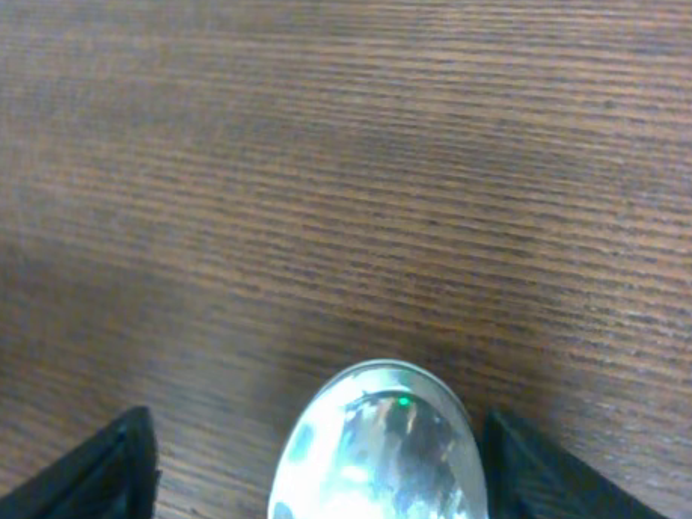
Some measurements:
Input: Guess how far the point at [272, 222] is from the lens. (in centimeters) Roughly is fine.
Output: 11
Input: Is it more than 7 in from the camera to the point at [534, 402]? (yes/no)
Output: No.
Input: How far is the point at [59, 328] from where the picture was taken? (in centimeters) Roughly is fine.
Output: 12
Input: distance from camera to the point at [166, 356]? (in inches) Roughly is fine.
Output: 4
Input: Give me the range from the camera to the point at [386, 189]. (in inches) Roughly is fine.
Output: 4
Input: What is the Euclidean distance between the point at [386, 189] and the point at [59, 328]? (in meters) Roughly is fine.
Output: 0.09
